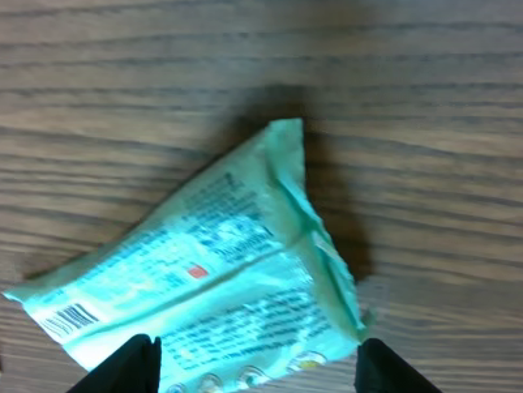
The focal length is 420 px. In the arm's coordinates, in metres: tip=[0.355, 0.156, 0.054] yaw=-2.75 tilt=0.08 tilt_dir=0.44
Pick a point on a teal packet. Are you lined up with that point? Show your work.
Teal packet: pixel (226, 281)
Where the gripper would land: (269, 278)
Error right in the picture ≈ -0.013 m
Error up in the picture ≈ -0.003 m
Picture right, in the arm's axes = (cos(yaw), sin(yaw)) = (cos(-2.75), sin(-2.75)) = (-0.924, -0.382)
Picture up, in the arm's axes = (-sin(yaw), cos(yaw)) = (0.382, -0.924)
Move = error right × picture right + error up × picture up = -0.013 × (-0.924, -0.382) + (-0.003) × (0.382, -0.924) = (0.011, 0.008) m
Goal = tip + move = (0.355, 0.156) + (0.011, 0.008) = (0.366, 0.164) m
Length of the move = √(0.011² + 0.008²) = 0.014 m
Lined up (within 0.02 m)? 0.014 < 0.02, so yes
